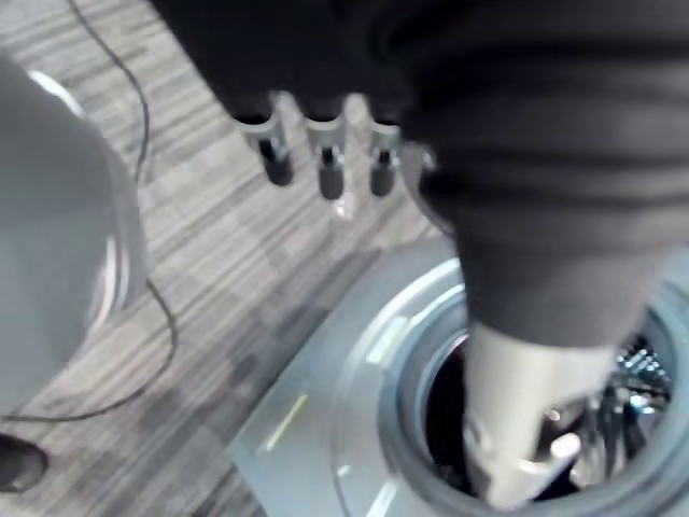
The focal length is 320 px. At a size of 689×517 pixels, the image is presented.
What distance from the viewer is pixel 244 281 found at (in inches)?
24.94

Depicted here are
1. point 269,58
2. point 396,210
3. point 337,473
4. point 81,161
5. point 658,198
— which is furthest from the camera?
point 396,210

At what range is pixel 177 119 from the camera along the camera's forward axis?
58.7 cm

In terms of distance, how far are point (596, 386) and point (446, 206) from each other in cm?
5.0

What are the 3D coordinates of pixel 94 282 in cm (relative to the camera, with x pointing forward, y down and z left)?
(18.2, 1.0, 14.5)

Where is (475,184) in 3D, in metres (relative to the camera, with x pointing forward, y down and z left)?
(0.059, -0.015, -0.022)

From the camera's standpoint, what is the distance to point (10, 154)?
14.2cm

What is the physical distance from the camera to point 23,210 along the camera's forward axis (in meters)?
0.15

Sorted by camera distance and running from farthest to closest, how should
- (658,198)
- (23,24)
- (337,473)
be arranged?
(23,24) → (337,473) → (658,198)

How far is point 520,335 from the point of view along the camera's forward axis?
6.8 cm

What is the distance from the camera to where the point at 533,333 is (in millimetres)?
65

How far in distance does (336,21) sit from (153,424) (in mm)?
650

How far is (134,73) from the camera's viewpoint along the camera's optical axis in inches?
21.85

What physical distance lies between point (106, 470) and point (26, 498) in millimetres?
97

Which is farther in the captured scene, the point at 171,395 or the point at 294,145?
the point at 294,145

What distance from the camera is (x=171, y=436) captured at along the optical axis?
0.55 metres

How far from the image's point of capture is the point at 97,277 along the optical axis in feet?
0.60

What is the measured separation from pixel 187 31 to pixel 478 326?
0.316 ft

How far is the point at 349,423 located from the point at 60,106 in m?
0.42

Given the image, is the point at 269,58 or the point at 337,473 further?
the point at 337,473

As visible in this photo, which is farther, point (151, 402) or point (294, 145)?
point (294, 145)

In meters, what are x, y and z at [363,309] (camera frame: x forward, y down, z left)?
(0.622, 0.084, -0.021)

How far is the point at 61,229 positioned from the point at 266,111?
0.13 m
